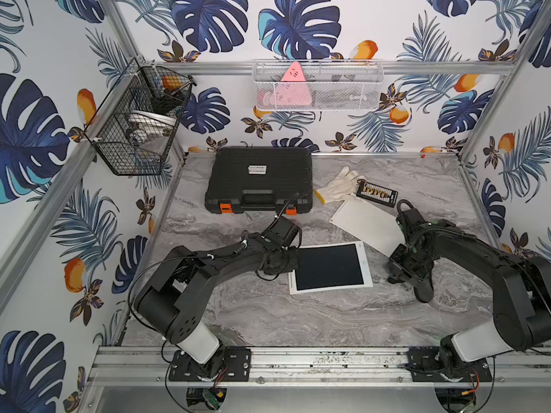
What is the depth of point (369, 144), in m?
1.258
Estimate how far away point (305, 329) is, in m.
0.822
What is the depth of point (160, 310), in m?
0.474
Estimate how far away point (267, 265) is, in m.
0.672
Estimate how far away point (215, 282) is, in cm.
47.7
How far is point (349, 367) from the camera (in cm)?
77.0
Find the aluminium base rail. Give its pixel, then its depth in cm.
(142, 365), 77.1 cm
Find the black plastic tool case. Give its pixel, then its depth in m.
(247, 180), 1.077 m
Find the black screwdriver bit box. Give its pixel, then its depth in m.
(387, 196), 1.088 m
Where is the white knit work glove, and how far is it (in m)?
(344, 184), 1.140 m
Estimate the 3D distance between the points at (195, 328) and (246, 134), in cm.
85.5
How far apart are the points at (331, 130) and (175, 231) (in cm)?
69.4
